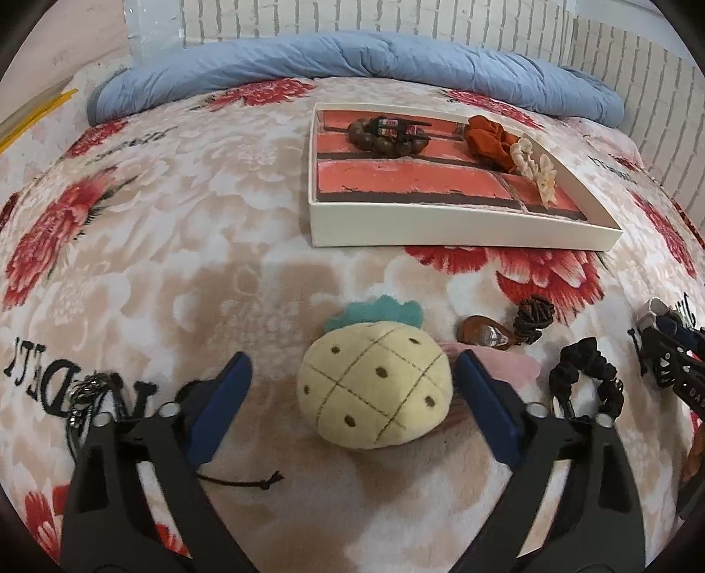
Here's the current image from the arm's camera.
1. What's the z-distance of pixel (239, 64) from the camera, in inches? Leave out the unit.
20
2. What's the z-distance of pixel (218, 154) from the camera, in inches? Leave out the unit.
10
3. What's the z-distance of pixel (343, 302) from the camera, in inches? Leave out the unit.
6
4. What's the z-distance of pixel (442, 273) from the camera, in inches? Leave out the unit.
7
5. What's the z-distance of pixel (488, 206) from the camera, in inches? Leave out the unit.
9
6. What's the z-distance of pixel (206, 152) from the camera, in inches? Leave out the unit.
11
